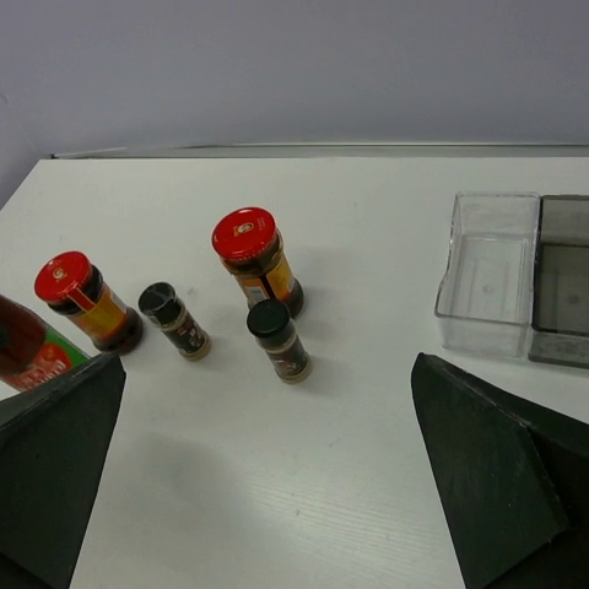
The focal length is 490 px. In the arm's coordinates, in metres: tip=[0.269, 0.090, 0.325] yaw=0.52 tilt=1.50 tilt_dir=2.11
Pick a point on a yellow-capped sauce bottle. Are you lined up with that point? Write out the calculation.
Yellow-capped sauce bottle: pixel (36, 355)
Going straight down, the gripper lands at: (380, 542)
Error right in the image: about -0.218 m
Error up in the image: about 0.103 m
Image right, in the arm's axes = (cos(yaw), sin(yaw)) = (cos(0.52), sin(0.52)) = (0.868, 0.497)
Image up, in the arm's axes = (-sin(yaw), cos(yaw)) = (-0.497, 0.868)
Move = error right * image right + error up * image up = -0.218 * (0.868, 0.497) + 0.103 * (-0.497, 0.868) = (-0.240, -0.019) m
Target = tip + move = (0.269, 0.090) + (-0.240, -0.019) = (0.029, 0.071) m
Length of the move = sqrt((-0.240)^2 + (-0.019)^2) = 0.241 m
Lined up (within 0.02 m)? 0.241 >= 0.02, so no
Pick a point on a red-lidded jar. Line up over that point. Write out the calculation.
Red-lidded jar: pixel (246, 239)
Going straight down, the gripper lands at: (380, 542)
Error right in the image: about -0.080 m
Error up in the image: about 0.244 m
Image right, in the arm's axes = (cos(yaw), sin(yaw)) = (cos(0.52), sin(0.52)) = (0.868, 0.497)
Image up, in the arm's axes = (-sin(yaw), cos(yaw)) = (-0.497, 0.868)
Move = error right * image right + error up * image up = -0.080 * (0.868, 0.497) + 0.244 * (-0.497, 0.868) = (-0.191, 0.172) m
Target = tip + move = (0.269, 0.090) + (-0.191, 0.172) = (0.078, 0.262) m
Length of the move = sqrt((-0.191)^2 + 0.172^2) = 0.257 m
Lined up before moving (within 0.02 m)? 0.257 >= 0.02, so no
